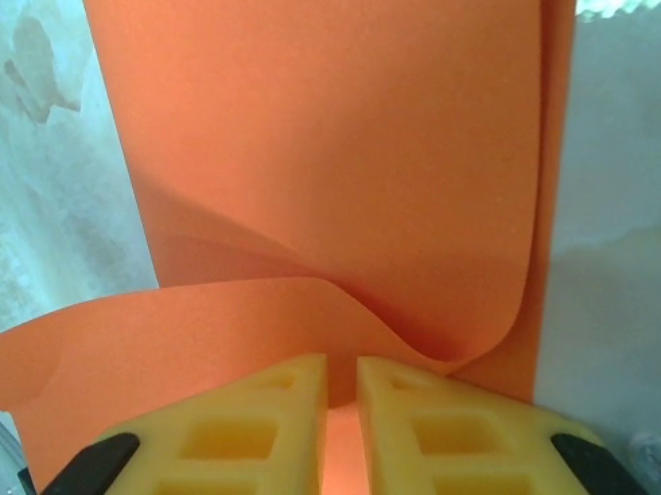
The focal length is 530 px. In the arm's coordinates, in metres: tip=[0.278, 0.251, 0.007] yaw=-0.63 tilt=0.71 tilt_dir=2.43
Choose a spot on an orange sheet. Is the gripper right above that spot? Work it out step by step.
Orange sheet: pixel (352, 148)
Going straight down, the gripper lands at: (348, 377)
Gap right in the image ≈ 0.001 m
Gap up in the image ≈ 0.043 m
Image right, in the arm's axes = (cos(yaw), sin(yaw)) = (cos(-0.63), sin(-0.63)) = (0.808, -0.589)
Image up, in the arm's axes = (-sin(yaw), cos(yaw)) = (0.589, 0.808)
Move = gap right · image right + gap up · image up = 0.001 · (0.808, -0.589) + 0.043 · (0.589, 0.808) = (0.026, 0.034) m
Target = tip + move = (0.278, 0.251) + (0.026, 0.034) = (0.304, 0.285) m
Distance to move = √(0.026² + 0.034²) = 0.043 m
Lined up (within 0.02 m)? 0.043 ≥ 0.02, so no
